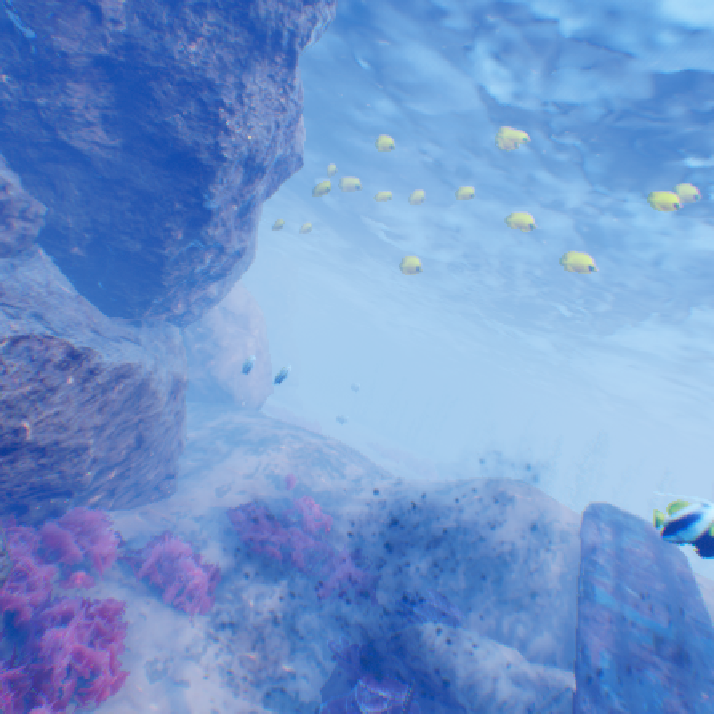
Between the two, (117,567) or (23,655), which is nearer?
(23,655)

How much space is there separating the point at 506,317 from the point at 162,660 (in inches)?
1339

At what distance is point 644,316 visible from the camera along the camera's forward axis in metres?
25.6

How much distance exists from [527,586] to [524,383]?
6391 centimetres

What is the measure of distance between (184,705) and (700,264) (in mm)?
19743

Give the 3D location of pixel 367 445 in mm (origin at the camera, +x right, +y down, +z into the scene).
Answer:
(802, 6439, 39353)

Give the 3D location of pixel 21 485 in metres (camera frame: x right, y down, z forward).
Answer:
(-4.65, 1.74, 7.35)

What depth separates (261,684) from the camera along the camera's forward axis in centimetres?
833

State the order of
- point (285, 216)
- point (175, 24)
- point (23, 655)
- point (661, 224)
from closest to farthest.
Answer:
point (23, 655)
point (175, 24)
point (661, 224)
point (285, 216)

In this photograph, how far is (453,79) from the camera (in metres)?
13.2

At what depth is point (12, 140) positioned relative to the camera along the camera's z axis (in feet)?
26.8

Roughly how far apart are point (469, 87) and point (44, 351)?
12192 mm

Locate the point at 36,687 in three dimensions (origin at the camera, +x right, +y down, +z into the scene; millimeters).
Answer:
(-3518, 3578, 6052)

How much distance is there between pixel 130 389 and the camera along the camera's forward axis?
27.2ft

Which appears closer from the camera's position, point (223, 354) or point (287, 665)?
point (287, 665)

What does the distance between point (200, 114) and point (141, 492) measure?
7709 mm

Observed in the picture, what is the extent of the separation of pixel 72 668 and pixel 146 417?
366 cm

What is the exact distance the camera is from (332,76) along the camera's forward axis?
50.5 feet

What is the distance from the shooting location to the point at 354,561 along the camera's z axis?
37.7ft

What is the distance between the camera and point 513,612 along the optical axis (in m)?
10.6

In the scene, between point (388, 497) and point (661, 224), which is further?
point (661, 224)

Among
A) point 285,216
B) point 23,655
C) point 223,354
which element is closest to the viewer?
point 23,655

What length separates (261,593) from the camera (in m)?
10.3
